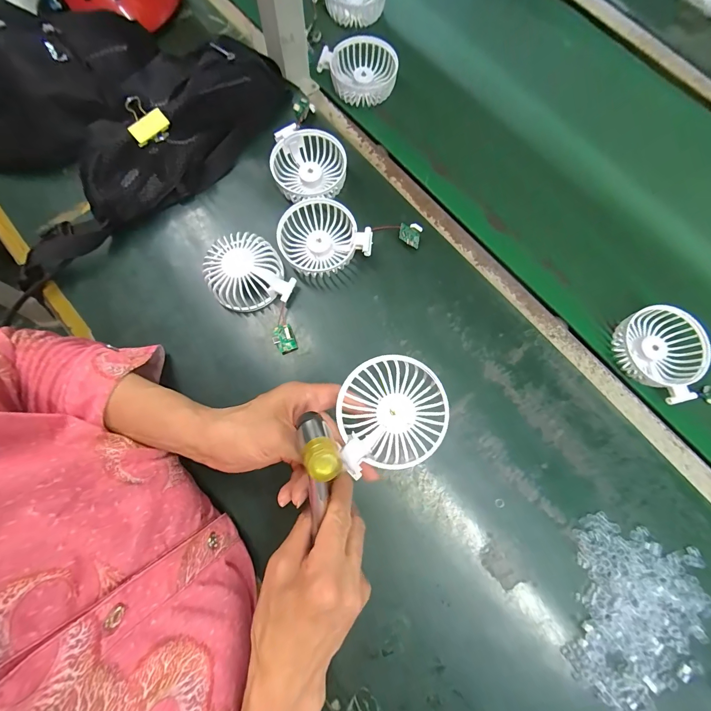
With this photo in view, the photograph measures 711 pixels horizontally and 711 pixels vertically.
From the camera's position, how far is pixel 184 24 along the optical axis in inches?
18.28

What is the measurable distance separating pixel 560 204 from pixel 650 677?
0.54m

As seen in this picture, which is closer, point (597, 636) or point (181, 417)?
point (181, 417)

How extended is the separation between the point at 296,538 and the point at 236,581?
3.52 inches

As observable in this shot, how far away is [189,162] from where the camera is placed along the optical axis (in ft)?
1.34

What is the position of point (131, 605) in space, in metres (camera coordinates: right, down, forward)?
(-0.139, 0.155, 0.207)

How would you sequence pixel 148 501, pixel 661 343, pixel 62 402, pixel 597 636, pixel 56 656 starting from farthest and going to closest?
pixel 661 343, pixel 597 636, pixel 62 402, pixel 148 501, pixel 56 656

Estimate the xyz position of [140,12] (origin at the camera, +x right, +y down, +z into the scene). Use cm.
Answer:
(-30.2, -48.1, 46.7)

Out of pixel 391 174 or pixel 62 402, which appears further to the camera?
pixel 391 174

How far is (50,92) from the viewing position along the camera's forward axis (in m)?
0.39

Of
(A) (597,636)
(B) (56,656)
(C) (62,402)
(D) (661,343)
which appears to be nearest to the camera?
(B) (56,656)

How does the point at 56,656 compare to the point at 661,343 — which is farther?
the point at 661,343

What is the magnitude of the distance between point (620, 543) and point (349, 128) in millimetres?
572

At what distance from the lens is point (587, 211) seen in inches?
19.02

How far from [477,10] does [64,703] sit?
937 mm

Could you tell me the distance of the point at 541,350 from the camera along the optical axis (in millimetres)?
377

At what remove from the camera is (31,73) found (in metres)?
0.38

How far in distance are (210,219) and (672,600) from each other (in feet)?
2.10

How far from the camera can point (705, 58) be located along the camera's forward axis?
503 millimetres

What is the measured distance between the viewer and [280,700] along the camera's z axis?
0.21m

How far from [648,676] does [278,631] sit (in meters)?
0.35

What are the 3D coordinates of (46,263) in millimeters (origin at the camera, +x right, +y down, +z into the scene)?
(-352, -104, 380)

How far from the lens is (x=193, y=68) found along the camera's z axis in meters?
0.38
